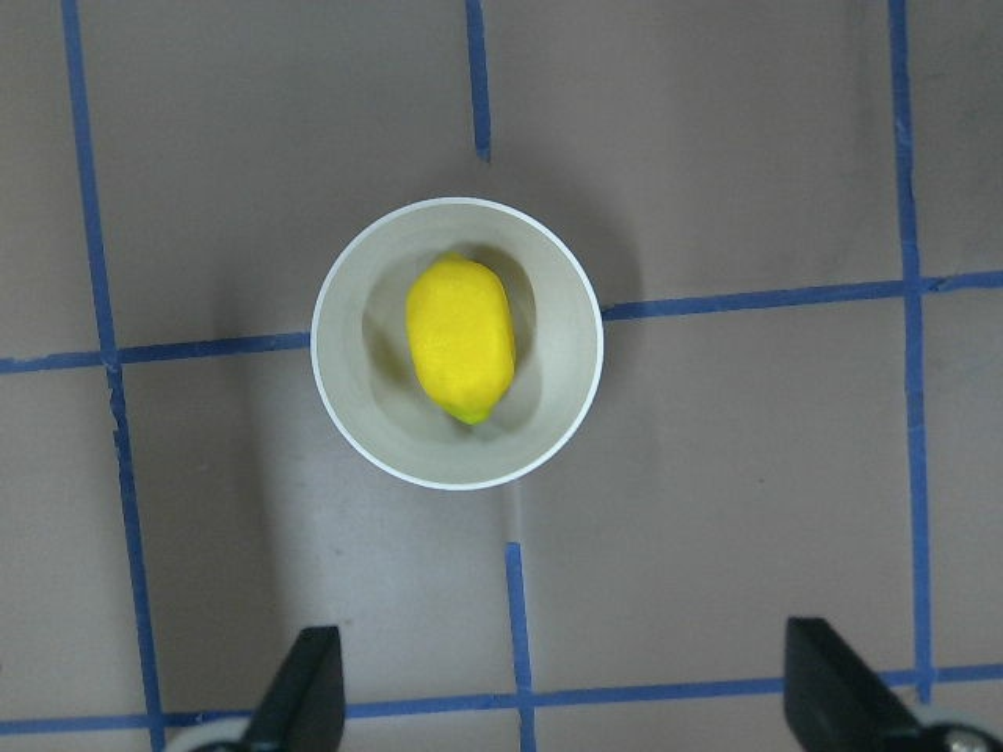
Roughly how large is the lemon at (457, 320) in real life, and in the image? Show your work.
Physical size ~ 9.7 cm
Opposite edges: (444, 253), (478, 422)
Size in the image = sqrt((478 - 444)**2 + (422 - 253)**2) = 172 px
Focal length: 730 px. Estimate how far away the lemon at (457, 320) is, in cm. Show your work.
Depth = focal length * physical size / size in the image = 730 * 9.7 / 172 = 41.2 cm
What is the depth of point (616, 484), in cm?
44.8
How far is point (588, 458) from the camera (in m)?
0.449
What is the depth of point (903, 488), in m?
0.439
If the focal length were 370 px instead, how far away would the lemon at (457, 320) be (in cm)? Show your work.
Depth = focal length * physical size / size in the image = 370 * 9.7 / 172 = 20.9 cm
